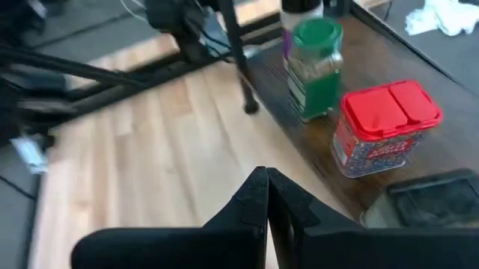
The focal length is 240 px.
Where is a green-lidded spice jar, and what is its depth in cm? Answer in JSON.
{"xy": [315, 60], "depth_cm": 22.9}
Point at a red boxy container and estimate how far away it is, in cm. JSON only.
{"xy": [390, 111], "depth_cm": 18.8}
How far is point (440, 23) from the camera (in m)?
1.551
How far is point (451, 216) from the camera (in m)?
0.151
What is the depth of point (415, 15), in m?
1.633
